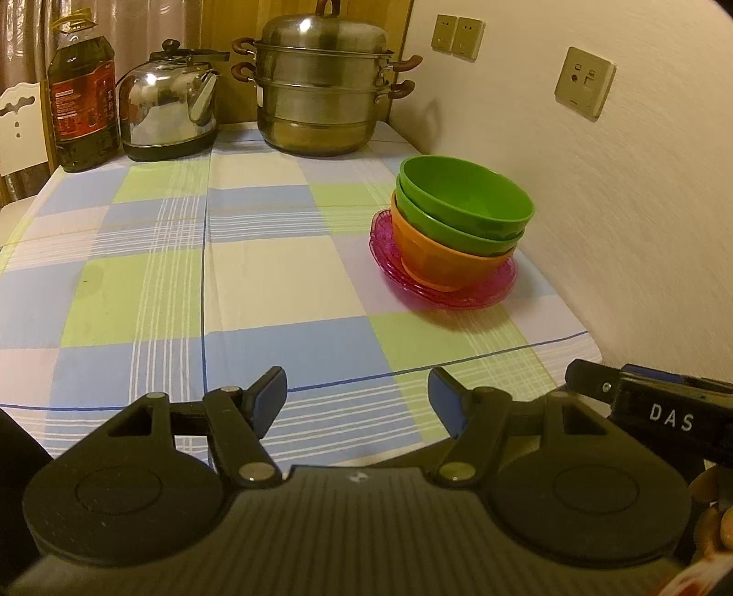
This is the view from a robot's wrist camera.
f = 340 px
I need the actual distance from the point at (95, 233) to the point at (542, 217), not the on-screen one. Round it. 27 in
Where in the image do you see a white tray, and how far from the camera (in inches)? no white tray in view
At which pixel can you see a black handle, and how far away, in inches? (200, 56), 20 in
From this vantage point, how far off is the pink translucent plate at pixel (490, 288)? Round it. 15 in
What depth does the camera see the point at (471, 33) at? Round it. 20 in
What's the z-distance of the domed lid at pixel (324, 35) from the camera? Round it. 19 in
